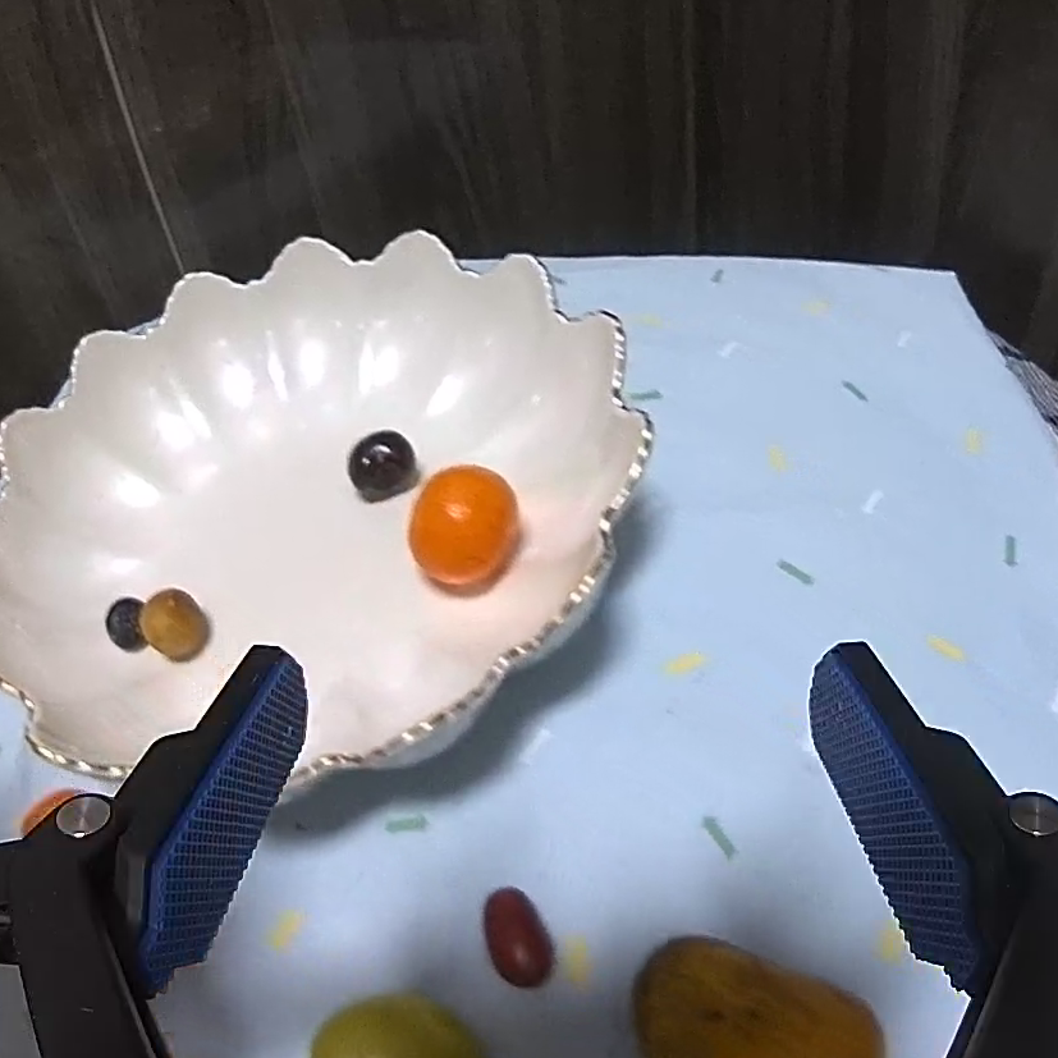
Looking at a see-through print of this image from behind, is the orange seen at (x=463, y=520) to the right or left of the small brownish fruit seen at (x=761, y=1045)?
right

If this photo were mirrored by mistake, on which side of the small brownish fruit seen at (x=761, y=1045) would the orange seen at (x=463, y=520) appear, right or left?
right

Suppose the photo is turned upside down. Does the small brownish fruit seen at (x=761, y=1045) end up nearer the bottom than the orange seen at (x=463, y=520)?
no

